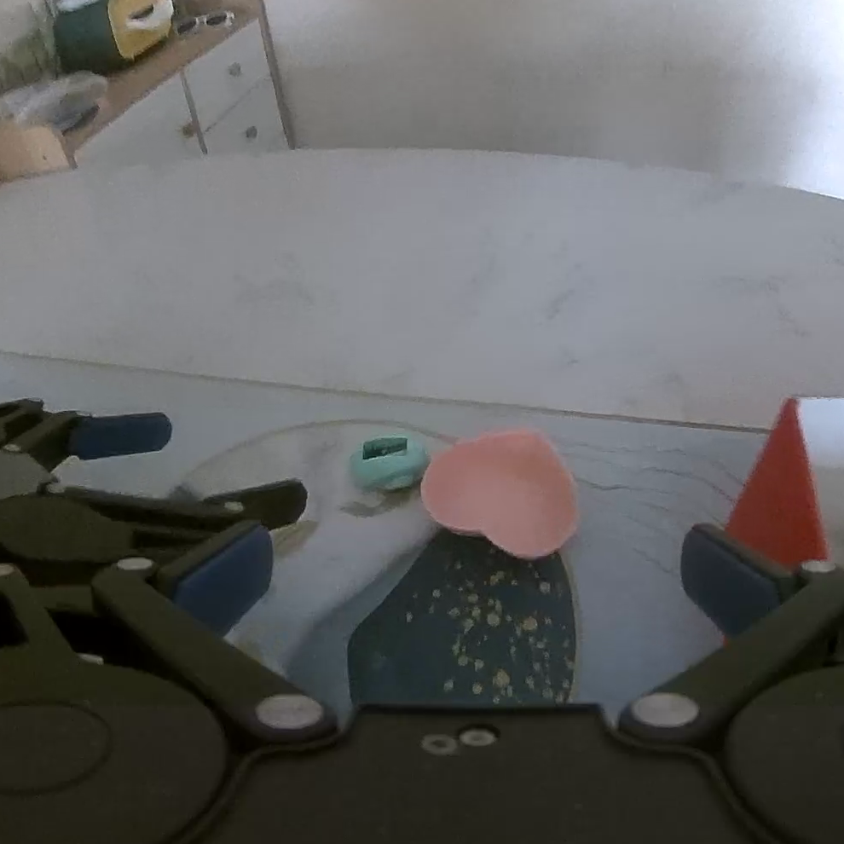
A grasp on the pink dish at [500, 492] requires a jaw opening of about 7.2 cm.
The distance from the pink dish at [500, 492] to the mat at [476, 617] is 5.7 cm.
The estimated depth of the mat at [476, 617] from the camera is 25.3 cm.
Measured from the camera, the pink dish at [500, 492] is 27.9 cm away.
